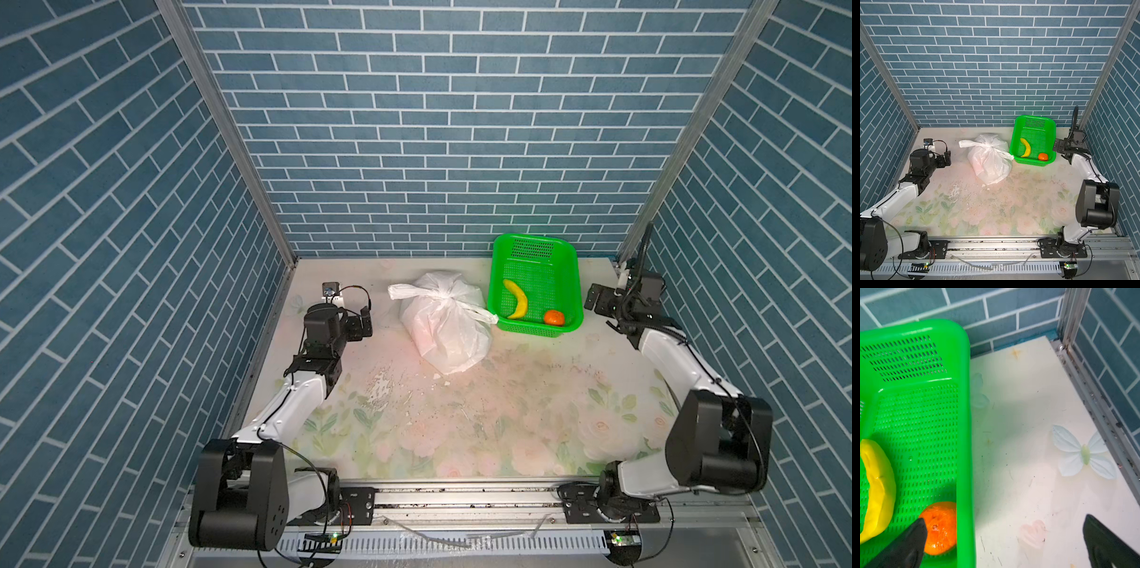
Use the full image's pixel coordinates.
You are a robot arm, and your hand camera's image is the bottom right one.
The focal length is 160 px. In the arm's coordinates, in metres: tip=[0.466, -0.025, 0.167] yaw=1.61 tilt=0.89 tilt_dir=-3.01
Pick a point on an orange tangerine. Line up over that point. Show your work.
Orange tangerine: at (941, 528)
Going straight down, the gripper lands at: (1011, 513)
Offset right in the picture ≈ -0.084 m
Offset up in the picture ≈ -0.013 m
Picture right, in the arm's axes = (cos(yaw), sin(yaw)) = (cos(1.61), sin(1.61)) = (-0.039, 0.999)
Picture up, in the arm's axes = (-sin(yaw), cos(yaw)) = (-0.999, -0.039)
Move = offset right × picture right + offset up × picture up = -0.084 × (-0.039, 0.999) + (-0.013) × (-0.999, -0.039) = (0.016, -0.083) m
Target = tip + move = (0.466, -0.025) + (0.016, -0.083) = (0.482, -0.108) m
Distance to move = √(0.016² + (-0.083)²) = 0.085 m
Lined up before moving (within 0.02 m)? 0.085 ≥ 0.02, so no
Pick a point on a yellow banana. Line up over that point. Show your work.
Yellow banana: at (878, 489)
Going straight down, the gripper lands at: (1011, 513)
Offset right in the picture ≈ -0.186 m
Offset up in the picture ≈ 0.030 m
Picture right, in the arm's axes = (cos(yaw), sin(yaw)) = (cos(1.61), sin(1.61)) = (-0.039, 0.999)
Picture up, in the arm's axes = (-sin(yaw), cos(yaw)) = (-0.999, -0.039)
Move = offset right × picture right + offset up × picture up = -0.186 × (-0.039, 0.999) + 0.030 × (-0.999, -0.039) = (-0.023, -0.187) m
Target = tip + move = (0.466, -0.025) + (-0.023, -0.187) = (0.443, -0.212) m
Distance to move = √((-0.023)² + (-0.187)²) = 0.188 m
Lined up before moving (within 0.02 m)? 0.188 ≥ 0.02, so no
